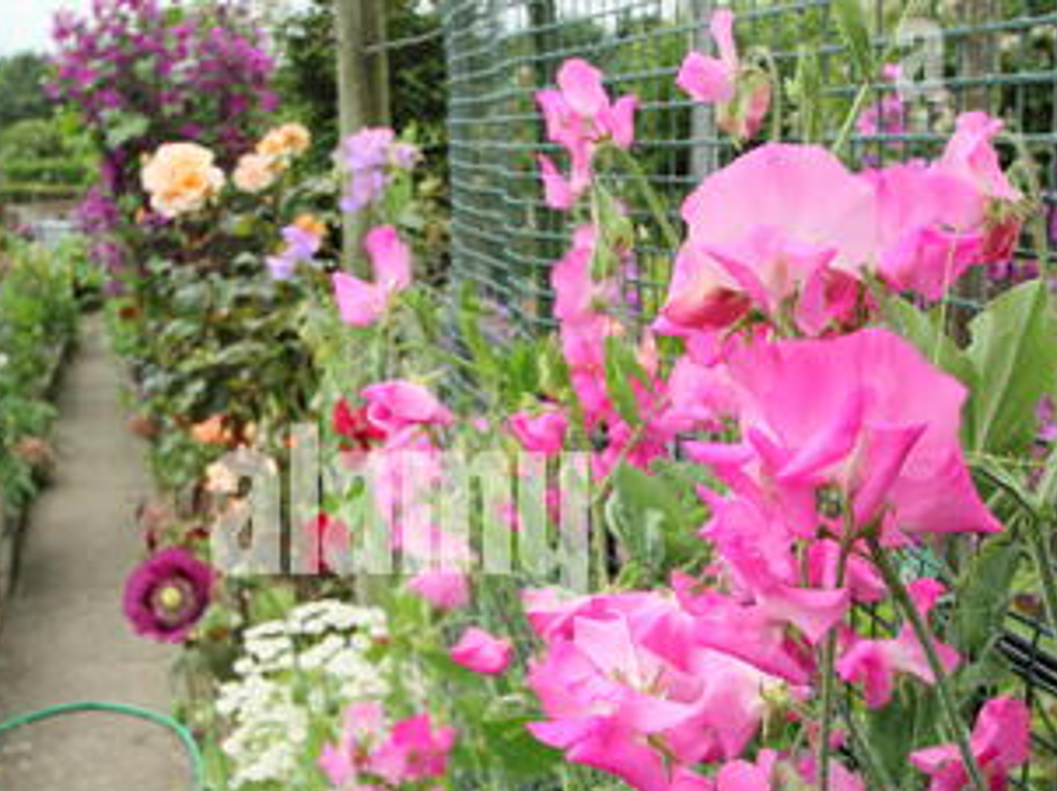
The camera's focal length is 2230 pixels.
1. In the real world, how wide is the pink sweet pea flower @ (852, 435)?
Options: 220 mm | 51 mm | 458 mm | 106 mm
51 mm
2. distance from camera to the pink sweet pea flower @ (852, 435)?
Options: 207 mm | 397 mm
397 mm
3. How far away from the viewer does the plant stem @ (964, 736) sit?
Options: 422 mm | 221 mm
422 mm
